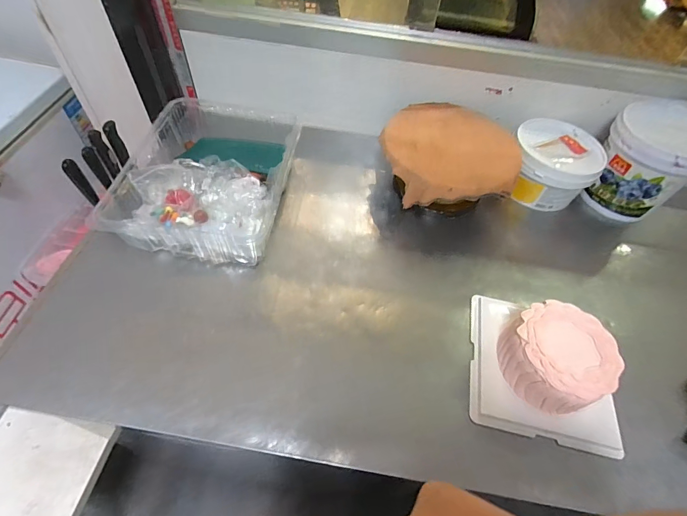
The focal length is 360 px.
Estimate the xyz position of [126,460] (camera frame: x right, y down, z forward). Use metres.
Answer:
(-0.648, 0.603, 1.077)

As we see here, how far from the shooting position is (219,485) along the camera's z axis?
3.524ft

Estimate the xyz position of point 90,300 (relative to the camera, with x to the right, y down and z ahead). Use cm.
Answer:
(-45.5, 7.6, 64.9)

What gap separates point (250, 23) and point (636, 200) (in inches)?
37.55

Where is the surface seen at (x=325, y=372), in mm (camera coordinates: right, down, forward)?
(-31, 195, 614)

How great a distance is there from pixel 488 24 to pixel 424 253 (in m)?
1.869

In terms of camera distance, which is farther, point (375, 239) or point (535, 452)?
point (375, 239)

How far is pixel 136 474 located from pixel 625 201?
1.485m

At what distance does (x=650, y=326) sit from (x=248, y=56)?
3.523 ft

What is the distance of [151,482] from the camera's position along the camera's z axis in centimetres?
106.9

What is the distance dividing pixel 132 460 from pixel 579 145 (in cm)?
147.0

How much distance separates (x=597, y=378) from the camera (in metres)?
0.513

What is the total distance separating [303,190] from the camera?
0.836 meters

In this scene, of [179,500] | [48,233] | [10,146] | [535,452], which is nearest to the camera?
[535,452]

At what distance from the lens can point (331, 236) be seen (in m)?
0.757

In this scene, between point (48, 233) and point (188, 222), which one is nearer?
point (188, 222)

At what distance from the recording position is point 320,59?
86.4cm

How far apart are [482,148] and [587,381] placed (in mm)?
480

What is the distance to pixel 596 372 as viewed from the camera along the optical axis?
519 mm

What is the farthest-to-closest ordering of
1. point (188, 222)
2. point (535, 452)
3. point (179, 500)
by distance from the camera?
1. point (179, 500)
2. point (188, 222)
3. point (535, 452)

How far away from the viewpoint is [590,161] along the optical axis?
31.39 inches

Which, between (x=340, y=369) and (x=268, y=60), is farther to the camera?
(x=268, y=60)

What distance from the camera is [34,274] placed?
92.5 centimetres
